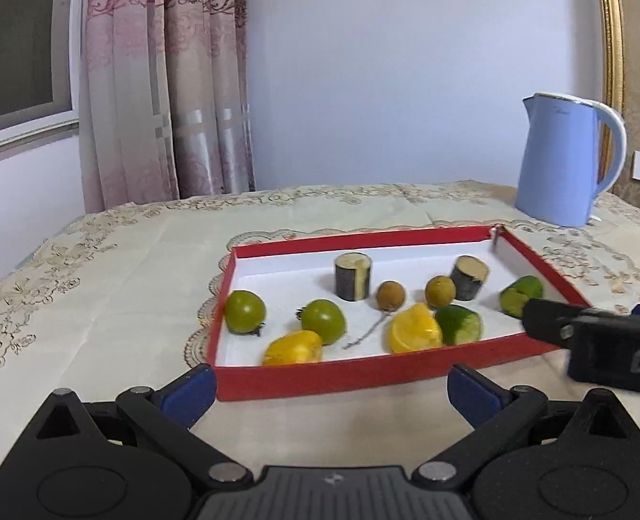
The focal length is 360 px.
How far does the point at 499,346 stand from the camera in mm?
225

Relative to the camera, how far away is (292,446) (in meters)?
0.19

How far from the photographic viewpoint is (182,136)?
0.90 m

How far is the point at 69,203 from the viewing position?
0.81m

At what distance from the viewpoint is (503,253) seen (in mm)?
385

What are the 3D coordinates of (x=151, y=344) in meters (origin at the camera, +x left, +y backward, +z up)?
(0.148, -0.281, -0.071)

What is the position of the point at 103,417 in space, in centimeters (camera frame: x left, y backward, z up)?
(6.0, -7.8, -4.2)

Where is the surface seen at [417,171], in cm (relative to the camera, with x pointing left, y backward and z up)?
(-33.4, -118.5, 31.0)

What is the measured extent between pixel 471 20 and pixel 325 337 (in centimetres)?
115.0

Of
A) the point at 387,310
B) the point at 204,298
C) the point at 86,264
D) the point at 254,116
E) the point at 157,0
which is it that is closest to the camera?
the point at 387,310

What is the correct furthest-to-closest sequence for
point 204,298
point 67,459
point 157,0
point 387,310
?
point 157,0 → point 204,298 → point 387,310 → point 67,459

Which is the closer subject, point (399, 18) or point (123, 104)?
point (123, 104)

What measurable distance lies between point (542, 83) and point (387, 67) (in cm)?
52.0

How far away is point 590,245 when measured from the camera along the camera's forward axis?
0.44 meters

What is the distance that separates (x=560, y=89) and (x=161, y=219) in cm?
117.5

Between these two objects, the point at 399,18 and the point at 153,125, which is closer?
the point at 153,125

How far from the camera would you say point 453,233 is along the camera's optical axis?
396mm

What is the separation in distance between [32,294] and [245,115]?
1060 millimetres

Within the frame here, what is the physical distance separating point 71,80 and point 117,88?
0.689 feet

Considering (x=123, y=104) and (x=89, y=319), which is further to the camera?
(x=123, y=104)

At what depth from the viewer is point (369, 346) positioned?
0.891 ft

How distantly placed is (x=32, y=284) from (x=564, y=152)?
85.1 centimetres

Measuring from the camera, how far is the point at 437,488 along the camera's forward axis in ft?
0.17
